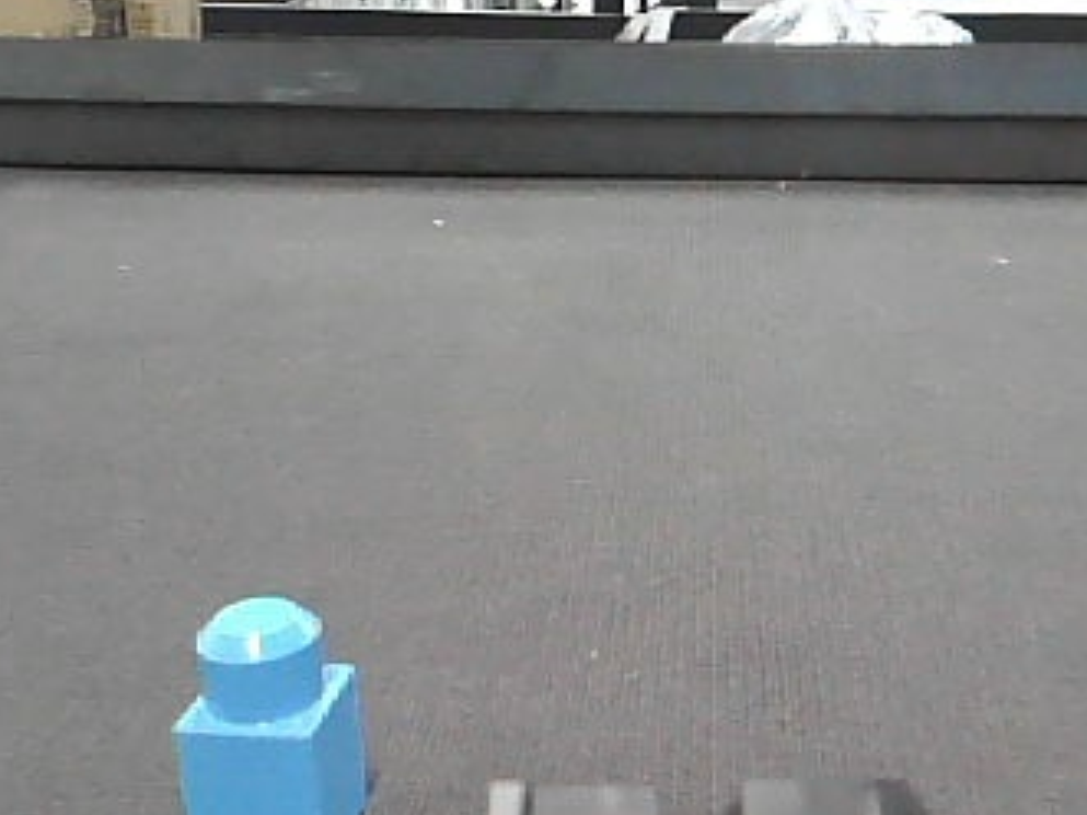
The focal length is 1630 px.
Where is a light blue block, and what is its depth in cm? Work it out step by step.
Location: (270, 737)
Opposite edges: (178, 737), (359, 737)
Apparent span = 359 - 178 = 181 px
Actual span ≈ 4.3 cm
Depth = focal length * actual span / apparent span = 1630 * 4.3 / 181 = 38.7 cm
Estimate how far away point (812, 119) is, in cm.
101.4
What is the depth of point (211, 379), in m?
0.70
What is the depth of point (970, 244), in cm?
88.9
